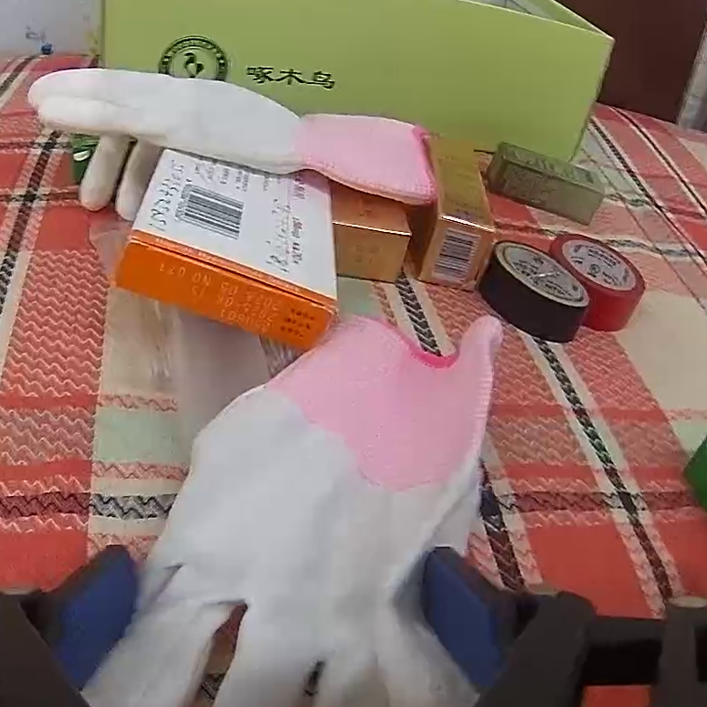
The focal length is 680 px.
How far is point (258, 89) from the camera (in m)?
0.332
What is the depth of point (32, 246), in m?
0.256
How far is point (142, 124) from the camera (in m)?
0.231
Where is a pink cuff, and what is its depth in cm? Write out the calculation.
Pixel: (367, 153)
Edges: (298, 136), (430, 169)
Size in pixels = sqrt((430 - 298)^2 + (169 - 136)^2) = 136 px
Physical size ≈ 5.4 cm
Depth = focal length * physical size / size in pixels = 680 * 5.4 / 136 = 27.0 cm
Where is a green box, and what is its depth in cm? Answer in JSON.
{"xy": [459, 50], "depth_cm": 31.9}
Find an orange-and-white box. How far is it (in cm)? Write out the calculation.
Pixel: (230, 244)
Edges: (142, 204), (334, 270)
Size in pixels = sqrt((334 - 142)^2 + (270 - 204)^2) = 203 px
Physical size ≈ 6.5 cm
Depth = focal length * physical size / size in pixels = 680 * 6.5 / 203 = 21.8 cm
